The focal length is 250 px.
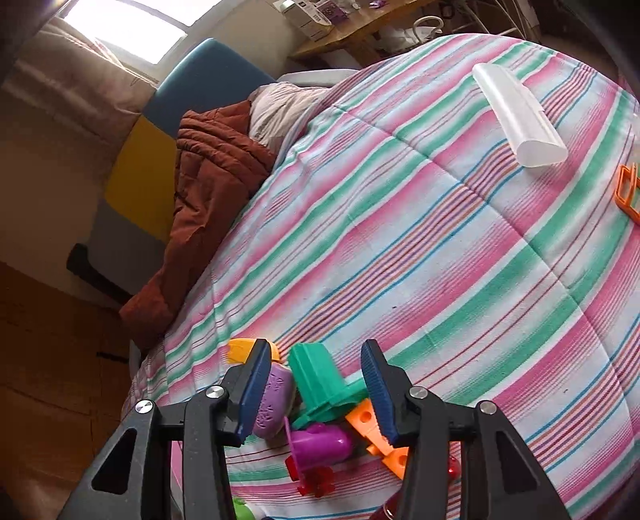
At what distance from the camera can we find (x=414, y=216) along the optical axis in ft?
0.616

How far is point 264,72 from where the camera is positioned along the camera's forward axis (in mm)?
609

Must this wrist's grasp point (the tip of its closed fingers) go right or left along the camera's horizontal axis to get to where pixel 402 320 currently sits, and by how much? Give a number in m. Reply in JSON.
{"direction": "right", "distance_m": 0.062}

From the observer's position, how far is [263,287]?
0.931 ft

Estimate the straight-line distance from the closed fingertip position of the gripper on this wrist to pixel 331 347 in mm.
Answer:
74

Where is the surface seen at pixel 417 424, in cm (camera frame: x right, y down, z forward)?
(3.2, 4.6, 6.3)

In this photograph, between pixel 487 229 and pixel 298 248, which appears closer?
pixel 487 229

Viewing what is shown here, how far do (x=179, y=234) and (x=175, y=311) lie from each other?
149 mm

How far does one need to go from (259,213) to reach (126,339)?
59.04 inches

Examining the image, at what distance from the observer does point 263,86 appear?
0.604 m

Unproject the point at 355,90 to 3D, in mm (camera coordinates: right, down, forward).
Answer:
(64, -301, 303)

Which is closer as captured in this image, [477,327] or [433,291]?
[477,327]

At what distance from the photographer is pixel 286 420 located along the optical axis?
0.486 ft

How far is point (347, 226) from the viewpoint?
0.228 meters

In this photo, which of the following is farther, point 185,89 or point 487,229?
point 185,89

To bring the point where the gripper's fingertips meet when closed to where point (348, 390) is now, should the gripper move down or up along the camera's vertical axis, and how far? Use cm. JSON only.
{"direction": "down", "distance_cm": 3.4}

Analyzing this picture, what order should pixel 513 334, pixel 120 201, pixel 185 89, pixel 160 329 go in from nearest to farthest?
pixel 513 334, pixel 160 329, pixel 185 89, pixel 120 201

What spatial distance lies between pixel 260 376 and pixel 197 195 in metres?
0.410

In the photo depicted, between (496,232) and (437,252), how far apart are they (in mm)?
49

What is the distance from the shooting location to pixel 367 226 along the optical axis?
216 mm

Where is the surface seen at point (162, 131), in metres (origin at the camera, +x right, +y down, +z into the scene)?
(-0.533, -0.517, 0.620)

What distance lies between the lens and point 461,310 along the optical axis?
14.1 cm

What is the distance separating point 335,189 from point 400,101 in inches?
6.16

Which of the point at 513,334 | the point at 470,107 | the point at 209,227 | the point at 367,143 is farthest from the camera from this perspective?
the point at 209,227

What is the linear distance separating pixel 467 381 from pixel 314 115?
1.377 feet

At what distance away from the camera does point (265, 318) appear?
0.264 meters

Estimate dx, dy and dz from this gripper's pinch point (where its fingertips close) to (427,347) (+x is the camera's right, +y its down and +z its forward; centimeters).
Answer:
(7.4, 0.9, 1.9)
